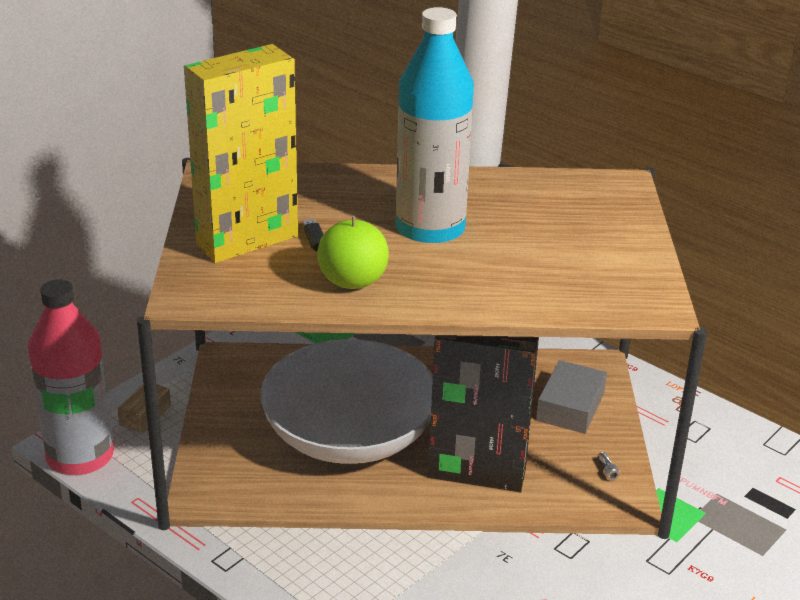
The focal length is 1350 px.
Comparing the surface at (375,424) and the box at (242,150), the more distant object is the surface at (375,424).
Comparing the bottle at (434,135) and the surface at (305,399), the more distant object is the surface at (305,399).
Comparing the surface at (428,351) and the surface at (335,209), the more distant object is the surface at (428,351).
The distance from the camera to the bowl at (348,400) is 1.5m.
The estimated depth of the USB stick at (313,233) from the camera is 1.3m.
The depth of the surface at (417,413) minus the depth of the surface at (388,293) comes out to 0.2m.
